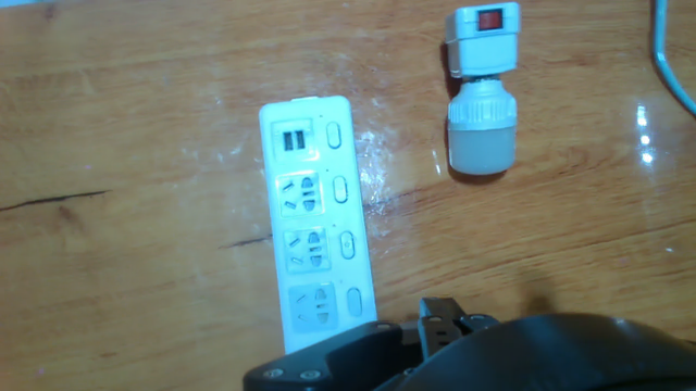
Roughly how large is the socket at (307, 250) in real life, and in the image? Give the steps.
Physical span ~ 3.1 cm
Edge pixels: (285, 253), (328, 248)
Span in the image = sqrt((328 - 285)**2 + (253 - 248)**2) = 43 px
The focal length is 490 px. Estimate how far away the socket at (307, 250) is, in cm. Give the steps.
Depth = focal length * physical span / span in the image = 490 * 3.1 / 43 = 35.3 cm
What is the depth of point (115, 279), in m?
0.390
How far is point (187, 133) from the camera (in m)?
0.403
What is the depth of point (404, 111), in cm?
40.8
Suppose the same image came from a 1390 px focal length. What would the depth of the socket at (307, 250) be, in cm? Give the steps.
Depth = focal length * physical span / span in the image = 1390 * 3.1 / 43 = 100.2 cm
